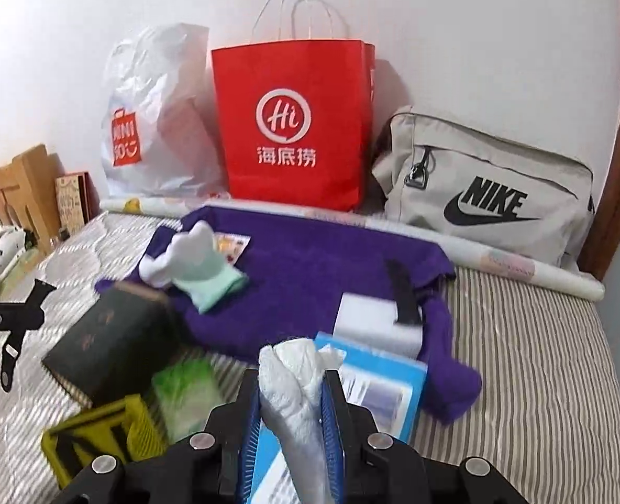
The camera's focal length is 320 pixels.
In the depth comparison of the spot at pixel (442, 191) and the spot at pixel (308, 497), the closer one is the spot at pixel (308, 497).
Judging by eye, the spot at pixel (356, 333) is 10.6 in from the camera.
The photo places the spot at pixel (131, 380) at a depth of 8.8 in.
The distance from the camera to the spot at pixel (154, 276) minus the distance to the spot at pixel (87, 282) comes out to -2.3 in.
